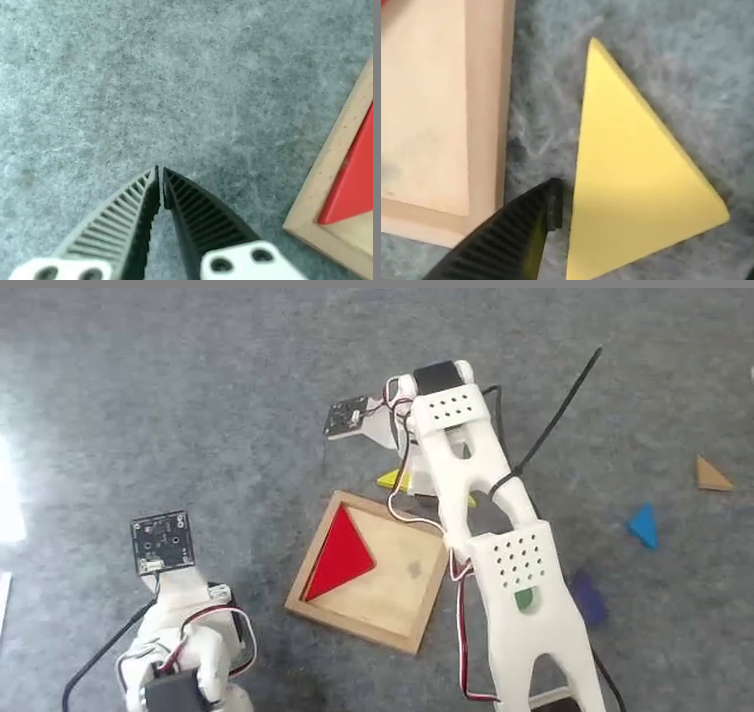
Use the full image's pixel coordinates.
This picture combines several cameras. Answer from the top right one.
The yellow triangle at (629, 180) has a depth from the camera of 11 centimeters.
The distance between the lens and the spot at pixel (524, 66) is 10 centimeters.
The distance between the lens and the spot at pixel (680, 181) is 10 centimeters.
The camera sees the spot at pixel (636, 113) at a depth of 9 centimeters.
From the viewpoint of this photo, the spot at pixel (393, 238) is 15 centimeters away.
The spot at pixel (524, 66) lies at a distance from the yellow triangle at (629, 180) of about 5 centimeters.
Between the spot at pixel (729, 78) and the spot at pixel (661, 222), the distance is 5 centimeters.
